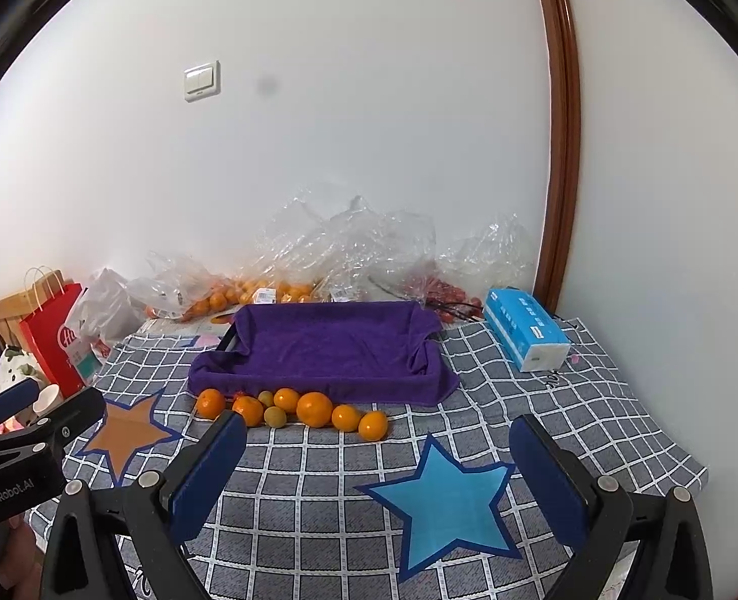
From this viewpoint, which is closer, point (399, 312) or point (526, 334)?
point (526, 334)

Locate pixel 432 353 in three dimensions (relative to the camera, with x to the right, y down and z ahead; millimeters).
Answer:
(88, 73, 420)

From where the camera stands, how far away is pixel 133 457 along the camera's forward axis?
0.272 m

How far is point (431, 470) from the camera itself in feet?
0.936

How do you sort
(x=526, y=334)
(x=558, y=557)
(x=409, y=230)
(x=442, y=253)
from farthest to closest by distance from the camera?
(x=442, y=253), (x=409, y=230), (x=526, y=334), (x=558, y=557)

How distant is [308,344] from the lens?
0.498 meters

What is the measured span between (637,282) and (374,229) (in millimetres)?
479

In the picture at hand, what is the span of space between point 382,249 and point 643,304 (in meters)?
0.480

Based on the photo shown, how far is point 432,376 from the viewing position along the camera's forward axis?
0.374 m

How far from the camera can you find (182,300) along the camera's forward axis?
52.2 centimetres

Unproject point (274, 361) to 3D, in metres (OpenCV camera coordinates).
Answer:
(-0.146, 0.093, 0.457)

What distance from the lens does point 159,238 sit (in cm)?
63.7

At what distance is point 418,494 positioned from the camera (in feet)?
0.845

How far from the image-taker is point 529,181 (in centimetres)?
60.9

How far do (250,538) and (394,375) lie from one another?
0.936ft

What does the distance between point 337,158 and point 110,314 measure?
0.641 m

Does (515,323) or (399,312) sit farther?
(399,312)

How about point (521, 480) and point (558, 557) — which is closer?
point (558, 557)

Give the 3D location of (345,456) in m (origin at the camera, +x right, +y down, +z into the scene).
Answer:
(-0.027, 0.171, 0.310)

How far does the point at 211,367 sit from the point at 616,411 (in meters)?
0.584

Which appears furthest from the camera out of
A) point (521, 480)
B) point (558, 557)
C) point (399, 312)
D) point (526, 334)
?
point (399, 312)

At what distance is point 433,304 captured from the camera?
1.854 ft

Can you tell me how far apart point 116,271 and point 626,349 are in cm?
122.7
